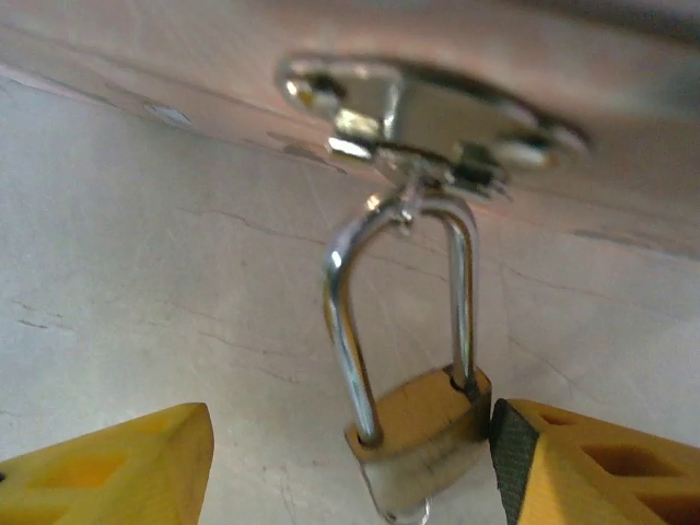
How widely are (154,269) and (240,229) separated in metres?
0.026

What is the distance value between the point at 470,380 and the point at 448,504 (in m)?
0.040

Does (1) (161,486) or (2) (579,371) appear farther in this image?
(2) (579,371)

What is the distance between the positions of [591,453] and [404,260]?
0.182 ft

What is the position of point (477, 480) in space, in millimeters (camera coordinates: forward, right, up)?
(108, 33, -55)

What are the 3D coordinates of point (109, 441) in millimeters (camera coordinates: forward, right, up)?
(73, -40, -31)

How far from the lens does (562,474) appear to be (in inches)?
2.52

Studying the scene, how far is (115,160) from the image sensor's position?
0.115 metres

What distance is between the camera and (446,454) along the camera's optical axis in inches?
3.54

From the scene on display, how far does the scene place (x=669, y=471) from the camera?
62 millimetres

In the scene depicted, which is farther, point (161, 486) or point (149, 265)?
point (149, 265)

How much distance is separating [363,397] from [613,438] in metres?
0.044

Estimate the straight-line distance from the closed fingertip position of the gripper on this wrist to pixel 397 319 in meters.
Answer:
0.029

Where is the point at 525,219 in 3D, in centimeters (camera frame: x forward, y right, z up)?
(9.9, 4.2, 1.0)

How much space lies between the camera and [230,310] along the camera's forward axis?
0.113 meters

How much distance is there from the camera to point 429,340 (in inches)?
4.24

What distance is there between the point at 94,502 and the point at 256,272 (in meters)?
0.064

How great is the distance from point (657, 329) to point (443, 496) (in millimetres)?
66

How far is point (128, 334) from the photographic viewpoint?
4.60 inches

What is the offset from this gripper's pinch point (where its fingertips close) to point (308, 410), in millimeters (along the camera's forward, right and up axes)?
(19, -11, -3)

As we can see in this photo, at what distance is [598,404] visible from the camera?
0.104 metres

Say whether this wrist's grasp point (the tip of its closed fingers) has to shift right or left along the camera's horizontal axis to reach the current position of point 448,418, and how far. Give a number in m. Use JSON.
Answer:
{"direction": "right", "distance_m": 0.020}

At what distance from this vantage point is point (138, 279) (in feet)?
0.380

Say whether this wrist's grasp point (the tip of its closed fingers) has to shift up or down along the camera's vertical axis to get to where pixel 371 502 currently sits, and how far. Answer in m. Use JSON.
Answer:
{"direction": "down", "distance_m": 0.027}

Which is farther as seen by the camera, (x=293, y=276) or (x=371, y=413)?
(x=293, y=276)
